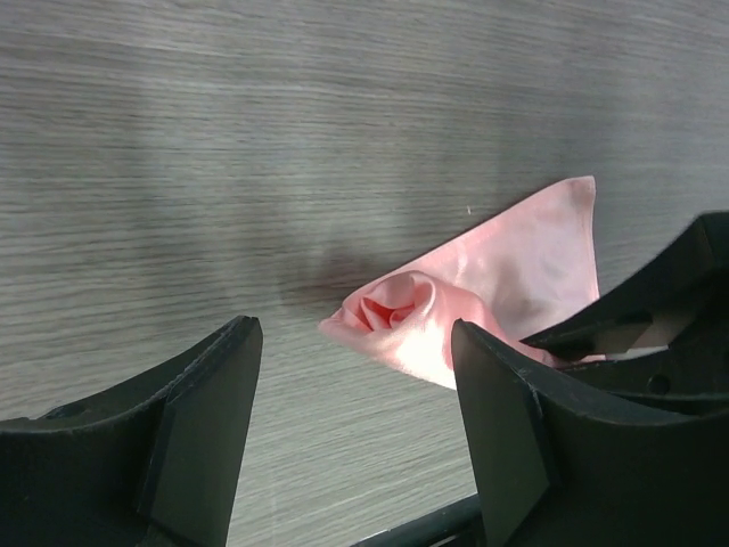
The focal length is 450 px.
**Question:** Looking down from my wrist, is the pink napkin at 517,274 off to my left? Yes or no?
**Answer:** No.

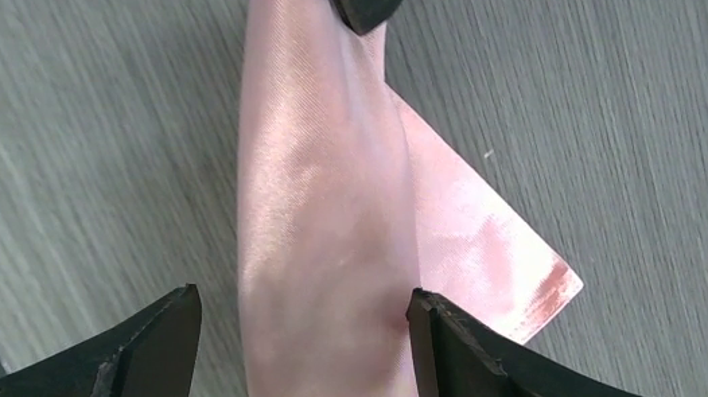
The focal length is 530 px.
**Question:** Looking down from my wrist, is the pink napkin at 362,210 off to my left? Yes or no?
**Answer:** No.

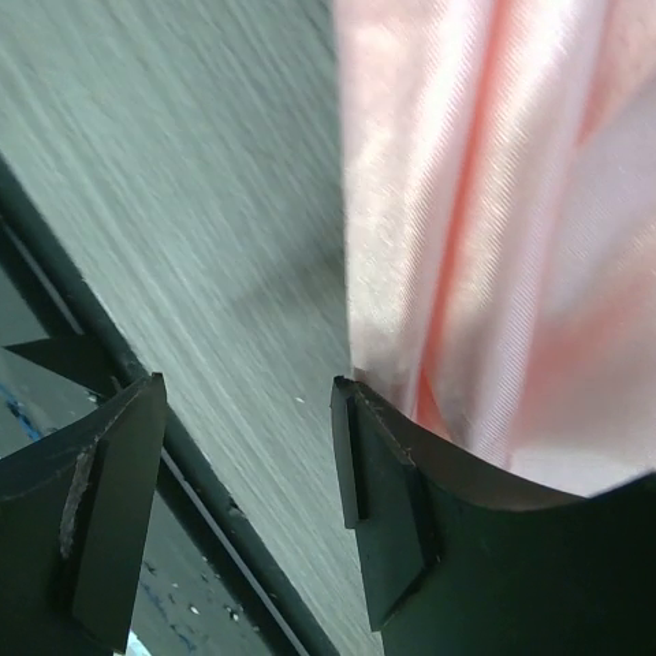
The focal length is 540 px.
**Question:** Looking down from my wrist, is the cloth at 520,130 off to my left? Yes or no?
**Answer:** No.

